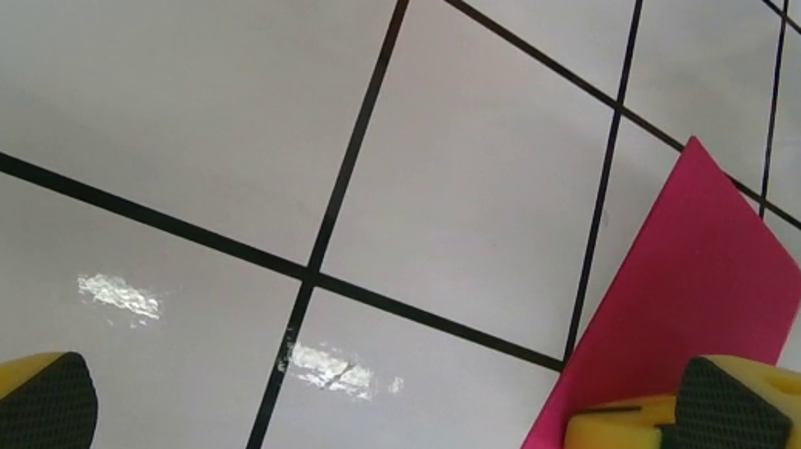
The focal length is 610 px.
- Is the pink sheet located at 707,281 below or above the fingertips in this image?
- The pink sheet located at 707,281 appears above the fingertips in the image.
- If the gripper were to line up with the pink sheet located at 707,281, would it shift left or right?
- Right, I think.
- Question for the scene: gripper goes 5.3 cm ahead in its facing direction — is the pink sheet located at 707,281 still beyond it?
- yep
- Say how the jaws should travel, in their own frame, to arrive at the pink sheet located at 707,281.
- It's 13.4 cm right, 8.3 cm down and 13.3 cm forward.
